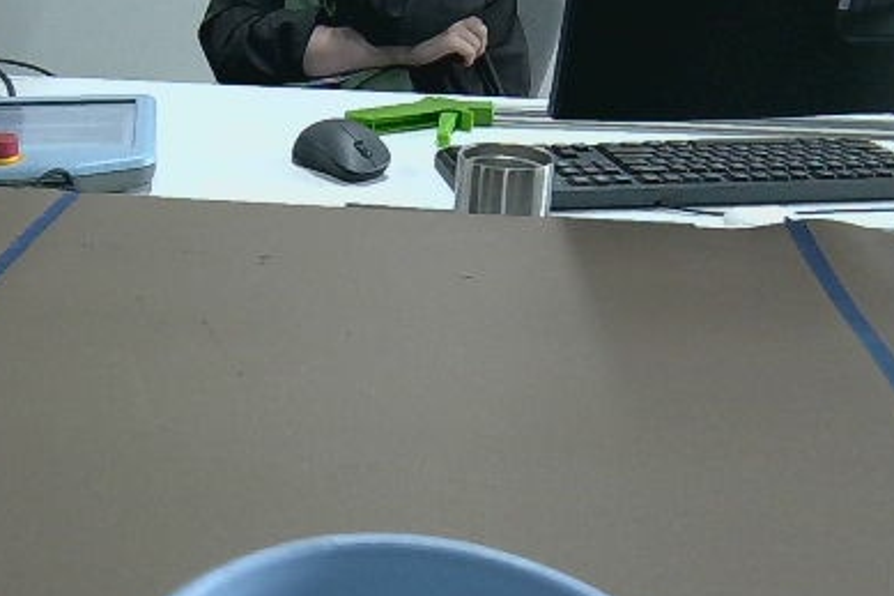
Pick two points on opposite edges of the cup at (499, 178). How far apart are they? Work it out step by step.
Real span ≈ 5.5 cm
Endpoints: (455, 176), (549, 181)
Span in the image = √((549 - 455)² + (181 - 176)²) = 94 px
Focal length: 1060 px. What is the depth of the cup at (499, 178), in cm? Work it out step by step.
Distance = focal length · real span / span in the image = 1060 · 5.5 / 94 = 62.0 cm
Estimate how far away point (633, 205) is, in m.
0.900
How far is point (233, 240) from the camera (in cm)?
55.0
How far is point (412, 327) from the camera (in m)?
0.464
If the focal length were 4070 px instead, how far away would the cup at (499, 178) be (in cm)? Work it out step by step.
Distance = focal length · real span / span in the image = 4070 · 5.5 / 94 = 238.1 cm
